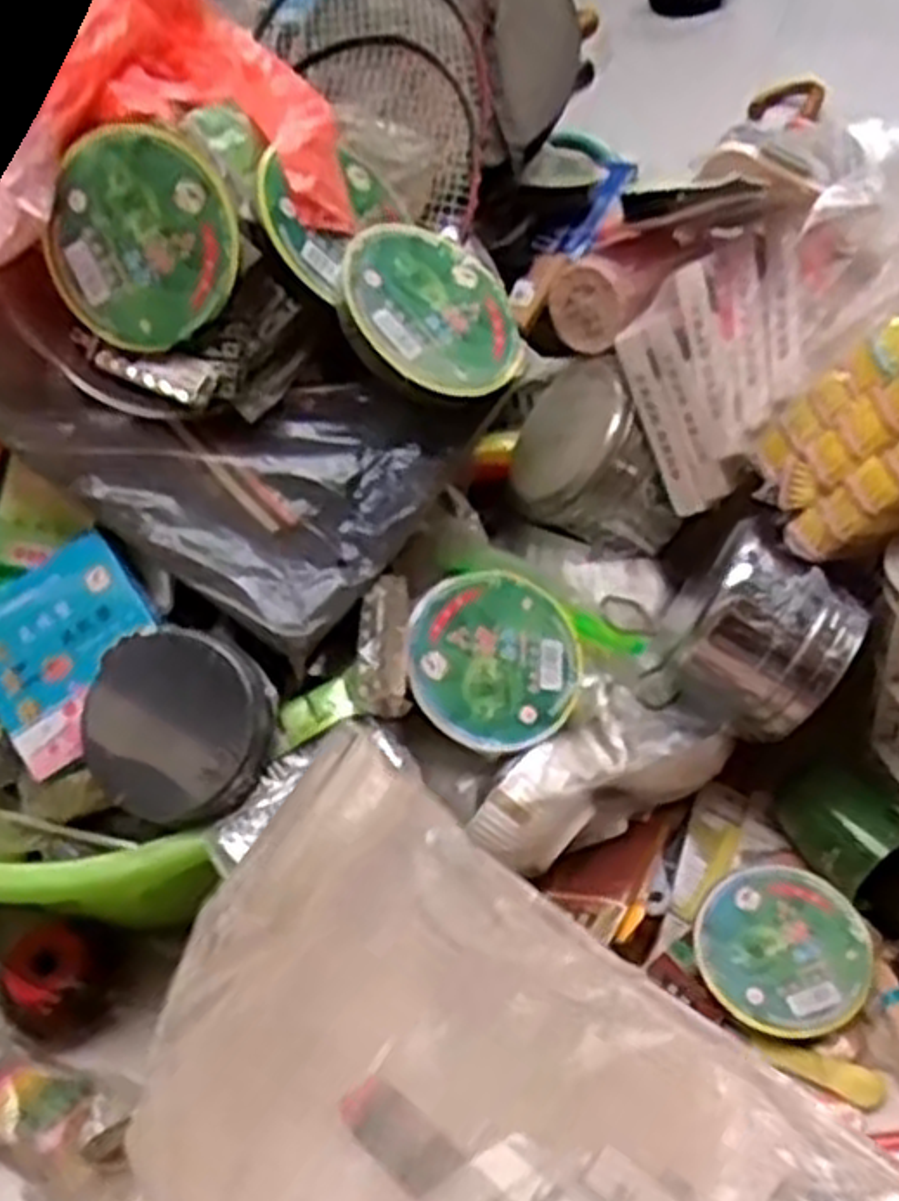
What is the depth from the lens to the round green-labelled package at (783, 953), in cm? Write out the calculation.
Opposite edges: (692, 952), (875, 953)
Physical size parallel to the image plane ~ 14.2 cm
Size in pixels = sqrt((875 - 692)**2 + (953 - 952)**2) = 183 px
Focal length ~ 1160 px
Depth = focal length * physical size / size in pixels = 1160 * 14.2 / 183 = 90.0 cm
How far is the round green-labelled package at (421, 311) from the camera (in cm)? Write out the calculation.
Opposite edges: (341, 311), (512, 311)
Physical size parallel to the image plane ~ 12.1 cm
Size in pixels = 512 - 341 = 171 px
Depth = focal length * physical size / size in pixels = 1160 * 12.1 / 171 = 82.1 cm
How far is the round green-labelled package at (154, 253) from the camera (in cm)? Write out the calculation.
Opposite edges: (140, 123), (140, 355)
Physical size parallel to the image plane ~ 15.2 cm
Size in pixels = 355 - 123 = 232 px
Depth = focal length * physical size / size in pixels = 1160 * 15.2 / 232 = 76.0 cm
